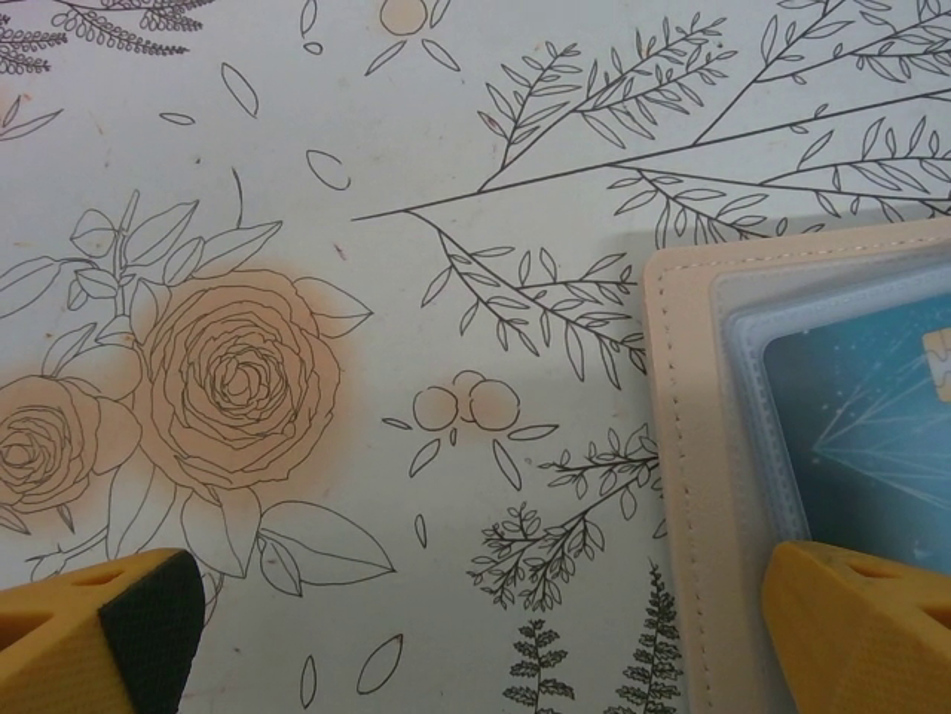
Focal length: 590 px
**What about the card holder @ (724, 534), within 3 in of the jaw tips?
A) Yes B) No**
A)

